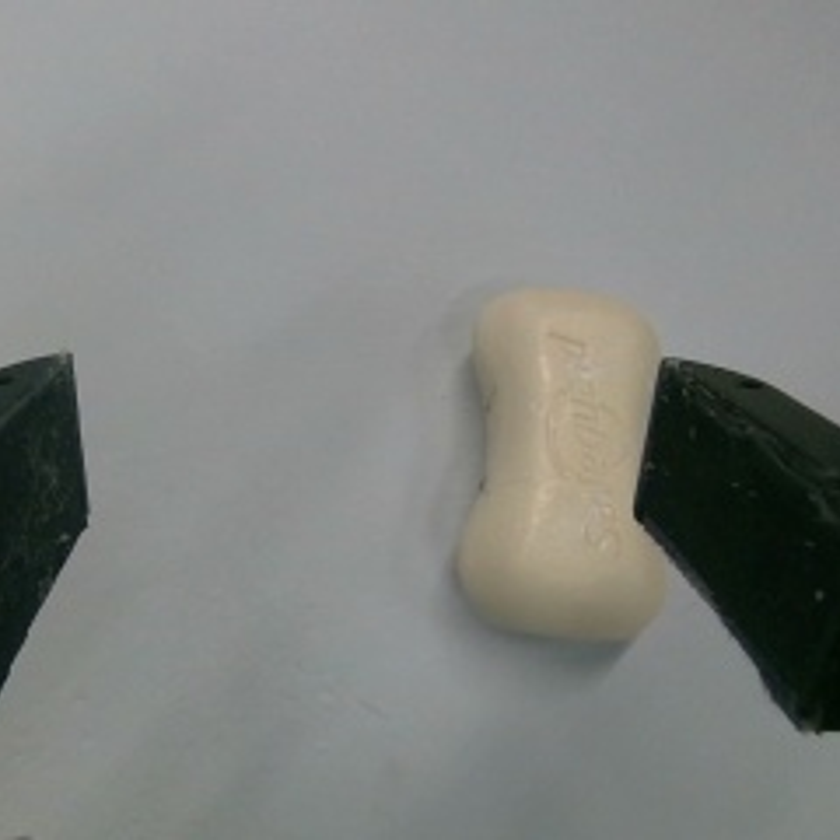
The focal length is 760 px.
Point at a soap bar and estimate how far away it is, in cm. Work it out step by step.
Pixel: (558, 554)
Opposite edges: (561, 292), (561, 635)
Span in pixels = 635 - 292 = 343 px
Real span ≈ 8.9 cm
Distance = focal length * real span / span in pixels = 760 * 8.9 / 343 = 19.7 cm
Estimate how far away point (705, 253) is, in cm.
24.5
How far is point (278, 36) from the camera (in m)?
0.266
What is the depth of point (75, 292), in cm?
23.1
